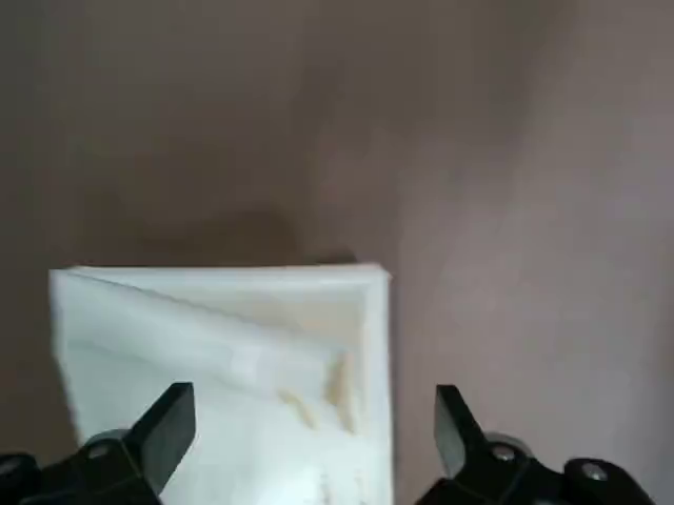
Give the depth of the spot at pixel column 559, row 177 relative to the camera.
A) 31 centimeters B) 63 centimeters
A
Can you tell how far the spot at pixel column 230, row 316 is from the camera?
A) 15 centimeters B) 38 centimeters C) 24 centimeters
C
From the viewpoint of this shot, is the spot at pixel column 30, row 224 under 10 centimeters away?
A) No B) Yes
A
Give the depth of the spot at pixel column 100, row 465 relative to the camera.
A) 9 centimeters B) 18 centimeters
A
how far away is the spot at pixel column 119, row 269 from the camera in this shot
A) 22 centimeters B) 11 centimeters C) 16 centimeters
A
